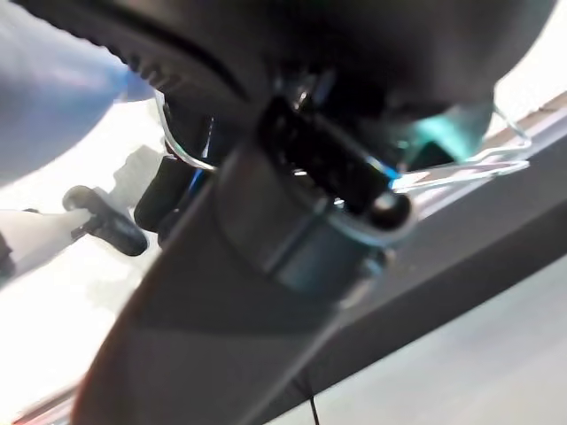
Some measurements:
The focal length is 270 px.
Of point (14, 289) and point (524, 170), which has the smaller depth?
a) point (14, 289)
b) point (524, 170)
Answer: b
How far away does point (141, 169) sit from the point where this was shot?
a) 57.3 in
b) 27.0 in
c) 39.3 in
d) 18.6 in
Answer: d
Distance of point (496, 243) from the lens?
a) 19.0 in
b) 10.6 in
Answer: a
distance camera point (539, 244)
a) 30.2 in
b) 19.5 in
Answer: b
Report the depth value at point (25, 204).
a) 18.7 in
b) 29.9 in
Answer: a
